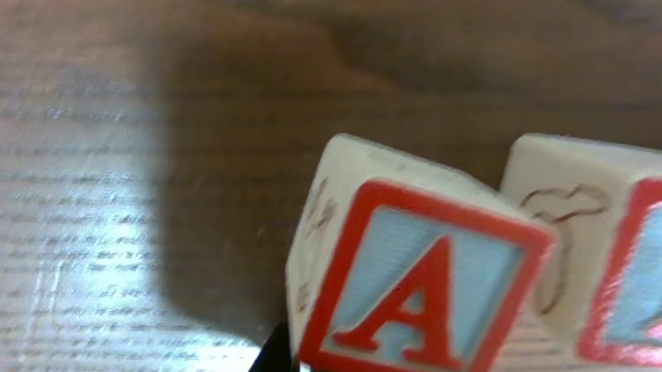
Tell me the distance from the viewpoint to the cube near (409, 283). Answer in cm. 6.8
If I'm looking through this camera, how far away is the spot at pixel (461, 112), in cm? 8.6
what depth is the spot at pixel (172, 217) at
Answer in cm. 8.5
the depth at the spot at pixel (437, 247), in cm? 6.7
distance from camera to the spot at pixel (441, 346), in cm? 7.0
distance from camera to the spot at pixel (163, 262), in cm? 8.8
Give me the range from the camera to the spot at pixel (65, 232). Answer in cm. 8.3
